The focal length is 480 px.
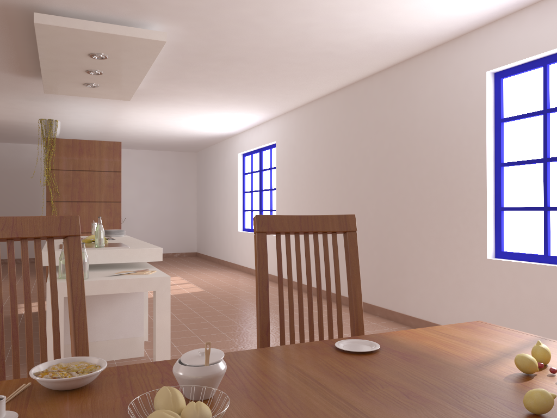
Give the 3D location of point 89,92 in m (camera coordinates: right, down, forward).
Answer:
(-2.05, -1.26, 5.22)

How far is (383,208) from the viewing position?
16.0 feet

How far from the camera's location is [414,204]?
175 inches

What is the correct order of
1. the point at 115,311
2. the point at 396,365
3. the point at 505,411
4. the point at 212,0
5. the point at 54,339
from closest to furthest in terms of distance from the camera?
the point at 505,411, the point at 396,365, the point at 54,339, the point at 212,0, the point at 115,311

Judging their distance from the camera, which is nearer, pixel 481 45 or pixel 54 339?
pixel 54 339

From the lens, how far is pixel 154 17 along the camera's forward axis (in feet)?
11.6

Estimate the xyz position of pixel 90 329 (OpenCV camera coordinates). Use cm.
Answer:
(-133, 85, 342)

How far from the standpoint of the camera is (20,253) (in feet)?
33.1

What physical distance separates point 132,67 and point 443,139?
280 cm

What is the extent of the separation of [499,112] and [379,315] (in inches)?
90.2

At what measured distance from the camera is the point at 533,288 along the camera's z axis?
3.32 m

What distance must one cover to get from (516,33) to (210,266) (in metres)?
7.14

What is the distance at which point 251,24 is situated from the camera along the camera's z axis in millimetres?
3674

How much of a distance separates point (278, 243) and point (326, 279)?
0.62ft

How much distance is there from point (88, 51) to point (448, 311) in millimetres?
3647

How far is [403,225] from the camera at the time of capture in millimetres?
4592

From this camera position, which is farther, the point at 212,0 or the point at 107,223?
the point at 107,223

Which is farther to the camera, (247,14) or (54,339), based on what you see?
(247,14)

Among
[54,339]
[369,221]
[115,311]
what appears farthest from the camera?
[369,221]

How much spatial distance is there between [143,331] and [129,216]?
25.7ft

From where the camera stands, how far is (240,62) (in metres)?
4.63

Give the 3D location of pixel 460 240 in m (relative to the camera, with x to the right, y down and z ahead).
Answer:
(1.49, 0.26, 3.93)

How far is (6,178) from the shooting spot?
999 centimetres
